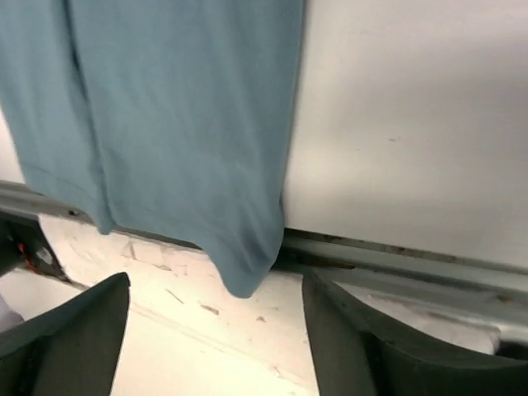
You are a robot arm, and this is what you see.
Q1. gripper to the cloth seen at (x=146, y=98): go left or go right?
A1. left

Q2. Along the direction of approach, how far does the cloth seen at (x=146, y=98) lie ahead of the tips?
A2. 10.6 cm

